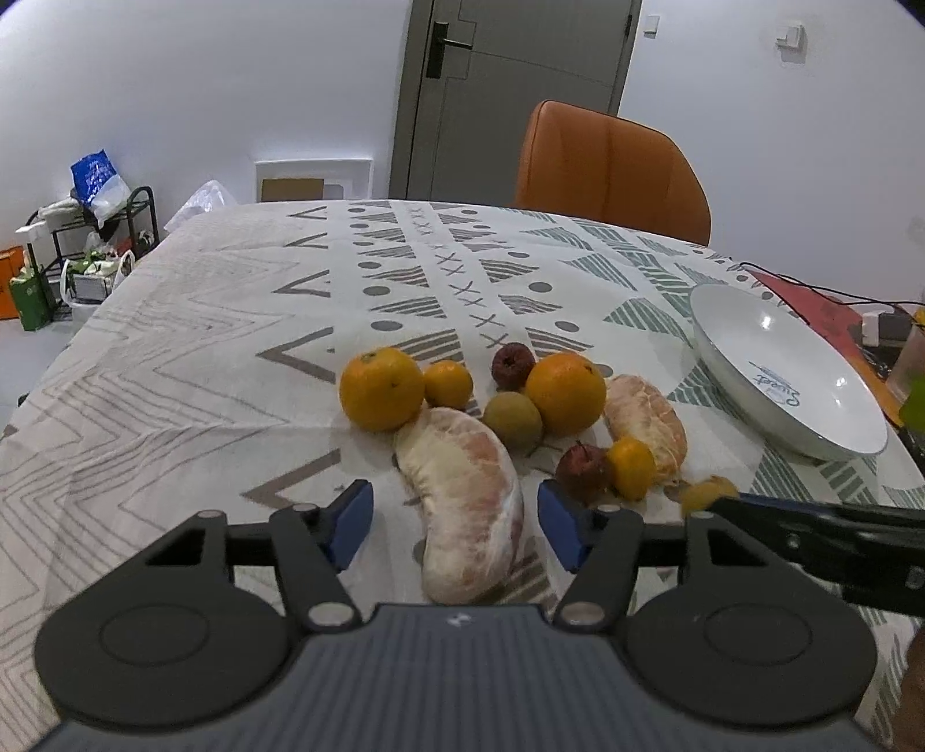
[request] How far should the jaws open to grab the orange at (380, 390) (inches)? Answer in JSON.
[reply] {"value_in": 1.5}
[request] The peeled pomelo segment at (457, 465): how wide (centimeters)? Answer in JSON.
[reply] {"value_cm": 3.7}
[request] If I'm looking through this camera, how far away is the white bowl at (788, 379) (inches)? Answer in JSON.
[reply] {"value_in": 11.4}
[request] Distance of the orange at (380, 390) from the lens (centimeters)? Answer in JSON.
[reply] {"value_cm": 17.9}
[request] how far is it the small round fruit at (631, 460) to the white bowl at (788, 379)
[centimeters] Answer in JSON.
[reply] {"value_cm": 23.7}
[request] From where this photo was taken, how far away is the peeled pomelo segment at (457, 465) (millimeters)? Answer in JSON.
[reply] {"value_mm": 164}
